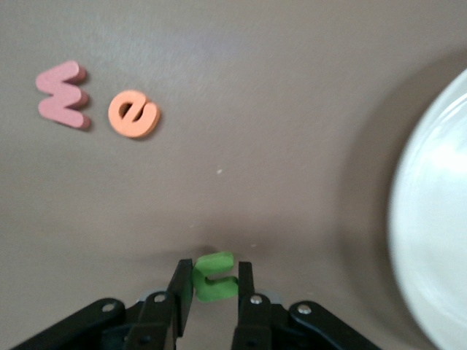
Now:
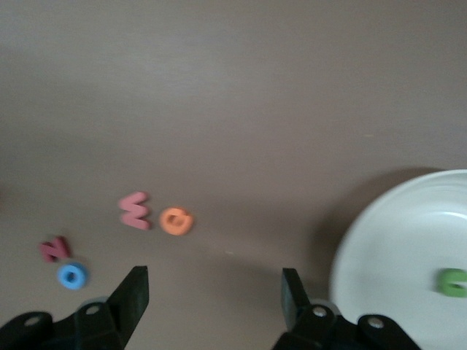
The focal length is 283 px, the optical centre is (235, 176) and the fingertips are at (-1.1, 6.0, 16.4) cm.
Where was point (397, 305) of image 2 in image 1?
out of view
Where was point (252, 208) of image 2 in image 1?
[256, 96]
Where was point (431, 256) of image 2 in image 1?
out of view
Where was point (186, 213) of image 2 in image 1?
[150, 100]
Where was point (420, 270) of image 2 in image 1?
out of view
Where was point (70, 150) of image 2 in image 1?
out of view
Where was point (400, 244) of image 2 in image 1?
out of view
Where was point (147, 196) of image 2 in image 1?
[86, 72]
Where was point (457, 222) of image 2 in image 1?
out of view
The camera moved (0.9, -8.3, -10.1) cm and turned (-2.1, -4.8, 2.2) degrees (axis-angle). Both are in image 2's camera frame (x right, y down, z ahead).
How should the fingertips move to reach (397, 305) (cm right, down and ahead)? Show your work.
Same point in image 1: out of view, so can't triangulate
Estimated depth ~ 25.4 cm
Right of the camera ~ 14.7 cm
Down from the camera ~ 11.8 cm
Offset = (right, down, depth) - fingertips = (14.7, 11.8, 25.4) - (-1.1, 6.0, 16.4) = (15.8, 5.8, 9.0) cm
Between the fingers? no
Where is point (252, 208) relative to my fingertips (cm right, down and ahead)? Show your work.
Same point in image 1: (256, 96)
Lens distortion: small
Corrected for the turn = (256, 96) rotated by (2.1, 4.8, -2.2) degrees = (277, 83)
Parallax in y = 83 - 208 = -125 px
Pixels from centre = 83 - 176 = -93 px
Depth = (focal length * move down - pixels from centre * move ahead) / parallax = (283 * (-8.3) - (-93) * (-10.1)) / (-125) = (-2348.9 - 939.3) / (-125) = -3288.2 / (-125) = 26.3 cm
Right of the camera = (x - centre x) * depth / focal length = (252 - 235) * 26.3 / 283 = 1.6 cm
Down from the camera = (y - centre y) * depth / focal length = (208 - 176) * 26.3 / 283 = 3.0 cm
Offset = (right, down, depth) - fingertips = (1.6, 3.0, 26.3) - (-1.1, 6.0, 16.4) = (2.7, -3.0, 9.9) cm
Between the fingers? no
